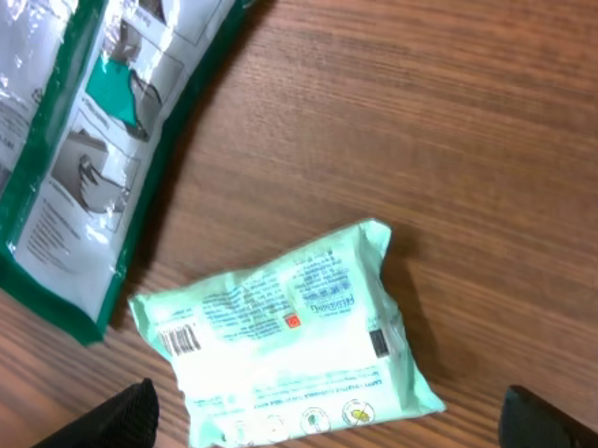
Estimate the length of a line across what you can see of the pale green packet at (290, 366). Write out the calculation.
Physical size ≈ 7.1 cm
Opposite edges: (260, 267), (311, 434)
Apparent size = √((311 − 260)² + (434 − 267)²) = 175 px
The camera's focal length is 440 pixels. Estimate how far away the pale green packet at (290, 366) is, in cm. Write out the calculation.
Depth = focal length × physical size / apparent size = 440 × 7.1 / 175 = 17.9 cm
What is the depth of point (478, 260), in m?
0.175
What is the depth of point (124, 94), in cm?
19.1
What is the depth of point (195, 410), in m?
0.211
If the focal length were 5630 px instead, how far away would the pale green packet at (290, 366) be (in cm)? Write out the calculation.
Depth = focal length × physical size / apparent size = 5630 × 7.1 / 175 = 228.4 cm
